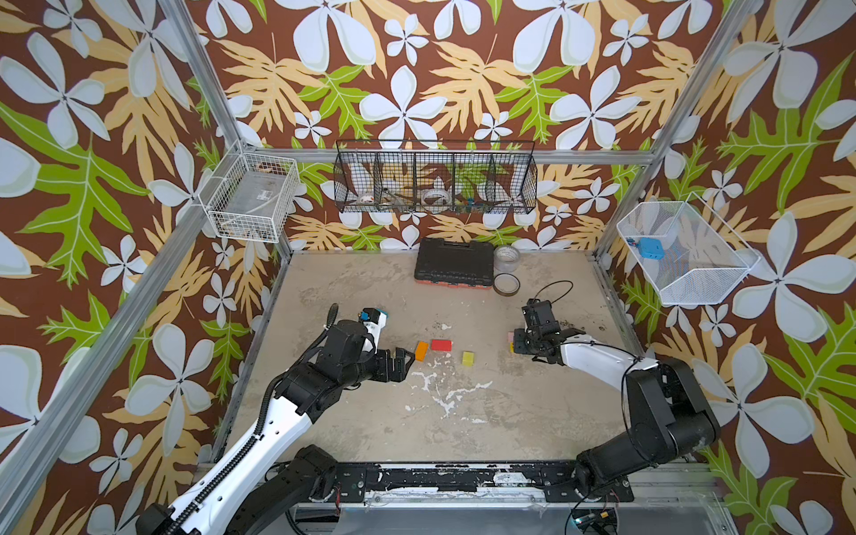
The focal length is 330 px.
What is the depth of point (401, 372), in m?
0.65
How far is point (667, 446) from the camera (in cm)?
44.1
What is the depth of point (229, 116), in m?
0.86
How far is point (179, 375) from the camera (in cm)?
72.1
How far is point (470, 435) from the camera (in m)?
0.83
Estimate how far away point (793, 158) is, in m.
0.59
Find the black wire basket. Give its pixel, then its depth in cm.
(388, 175), 99.1 cm
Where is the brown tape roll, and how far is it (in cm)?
(504, 284), 112.0 cm
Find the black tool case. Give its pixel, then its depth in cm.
(439, 261), 114.9 cm
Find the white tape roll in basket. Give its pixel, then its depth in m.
(431, 195), 0.998 m
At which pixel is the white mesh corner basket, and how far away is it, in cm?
(689, 257), 83.1 cm
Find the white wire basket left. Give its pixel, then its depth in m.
(250, 195), 0.877 m
